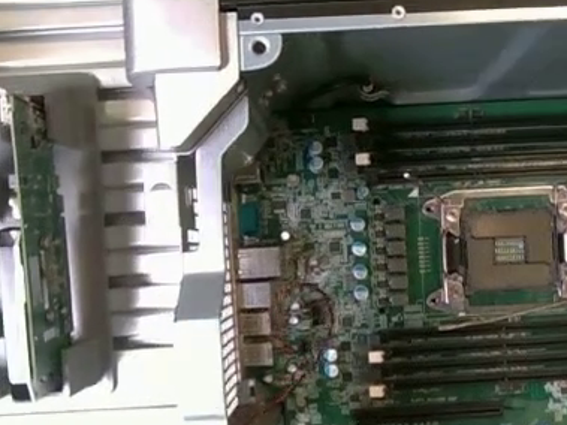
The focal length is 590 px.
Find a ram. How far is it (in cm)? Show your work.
Location: (39, 249)
Edges: (29, 98), (55, 391)
Size in pixels = √((55 − 29)² + (391 − 98)²) = 294 px
Physical size ≈ 16.1 cm
Distance = focal length × physical size / size in pixels = 590 × 16.1 / 294 = 32.3 cm
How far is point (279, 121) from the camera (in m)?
0.36
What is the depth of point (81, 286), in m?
0.37
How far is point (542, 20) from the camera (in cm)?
21.0
